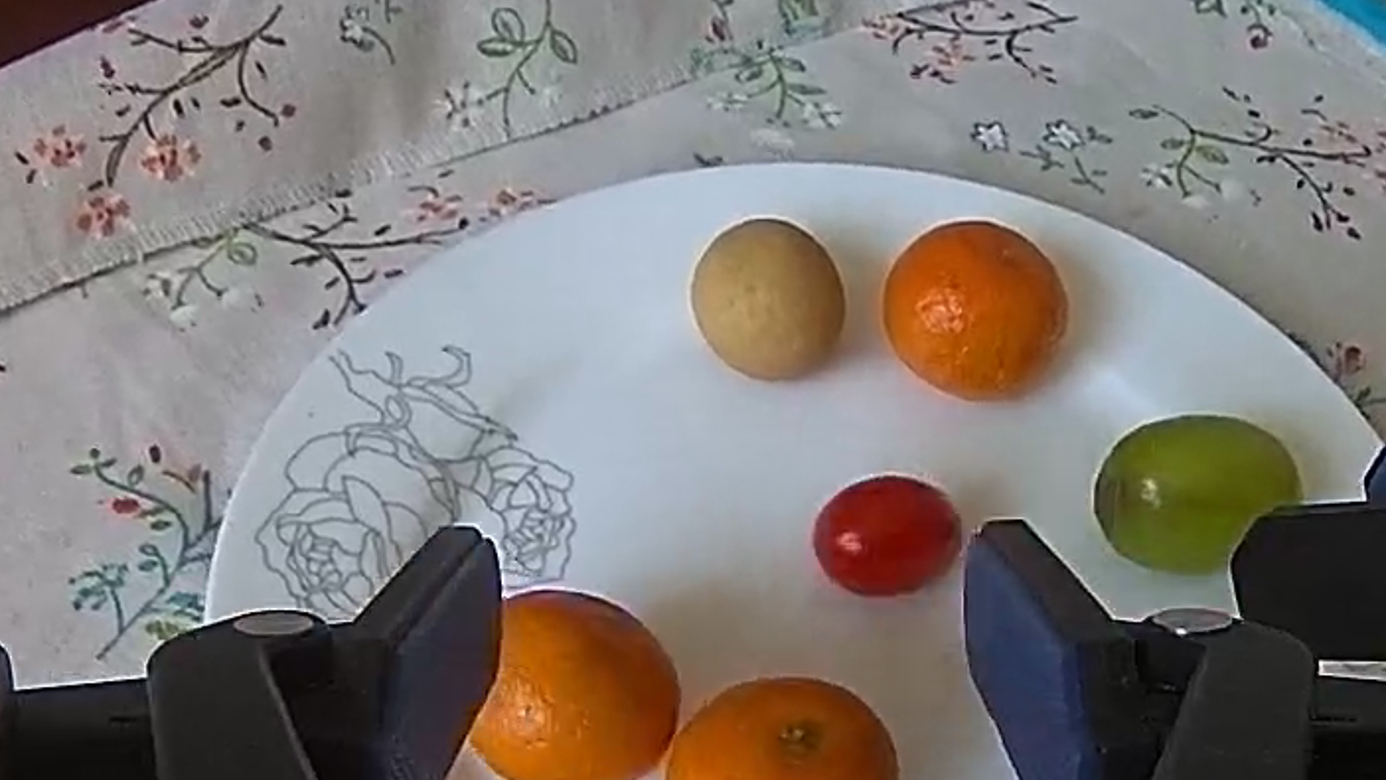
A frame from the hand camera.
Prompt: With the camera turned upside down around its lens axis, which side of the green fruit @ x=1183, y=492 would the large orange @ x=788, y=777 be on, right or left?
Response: Right.

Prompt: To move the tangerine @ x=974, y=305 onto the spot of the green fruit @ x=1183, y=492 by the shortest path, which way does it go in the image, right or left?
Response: Right.

